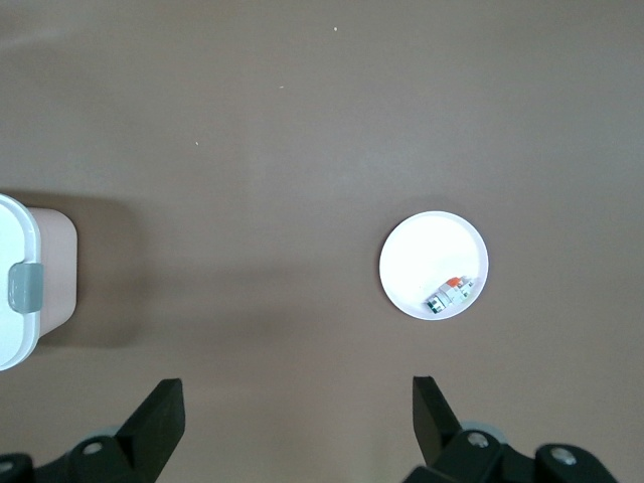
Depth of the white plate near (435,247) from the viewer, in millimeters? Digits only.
660

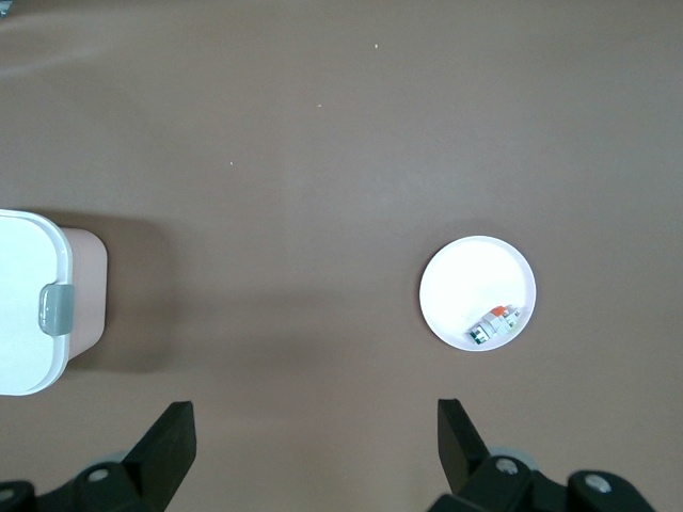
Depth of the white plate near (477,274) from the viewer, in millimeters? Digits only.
661

